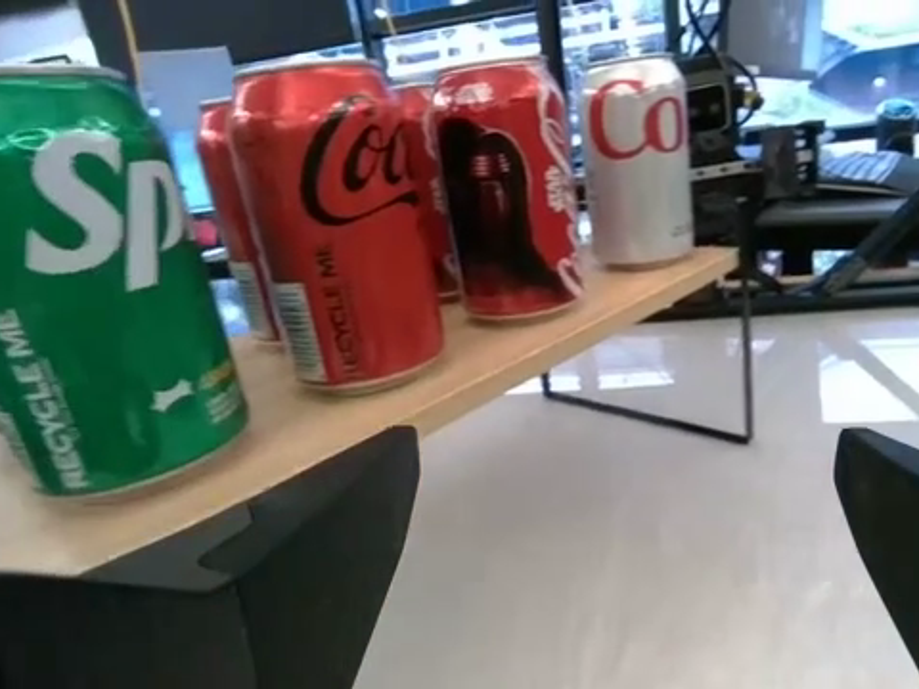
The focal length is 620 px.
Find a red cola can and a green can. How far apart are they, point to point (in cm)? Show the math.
Red cola can: at (236, 245), depth: about 29.7 cm
Green can: at (71, 284), depth: about 16.5 cm
Gap across the image: about 4.0 cm
Depth gap = 29.7 - 16.5 = 13.2 cm
Total distance = sqrt(gap across the image^2 + depth gap^2) = sqrt(4.0^2 + 13.2^2) = 13.8 cm
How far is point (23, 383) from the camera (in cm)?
16.8
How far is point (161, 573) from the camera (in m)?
0.06
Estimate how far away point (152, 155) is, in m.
0.18
